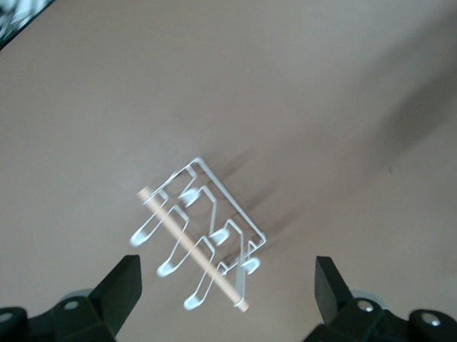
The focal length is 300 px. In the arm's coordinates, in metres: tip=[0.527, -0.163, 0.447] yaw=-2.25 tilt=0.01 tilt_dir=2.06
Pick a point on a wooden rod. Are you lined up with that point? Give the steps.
Wooden rod: pixel (153, 204)
Where the gripper would land: (242, 171)
Offset right in the picture ≈ -0.131 m
Offset up in the picture ≈ -0.024 m
Picture right, in the arm's axes = (cos(yaw), sin(yaw)) = (cos(-2.25), sin(-2.25)) = (-0.628, -0.778)
Picture up, in the arm's axes = (-sin(yaw), cos(yaw)) = (0.778, -0.628)
Move = offset right × picture right + offset up × picture up = -0.131 × (-0.628, -0.778) + (-0.024) × (0.778, -0.628) = (0.064, 0.117) m
Goal = tip + move = (0.527, -0.163) + (0.064, 0.117) = (0.591, -0.046) m
Distance to move = √(0.064² + 0.117²) = 0.133 m
Lined up (within 0.02 m)? 0.133 ≥ 0.02, so no
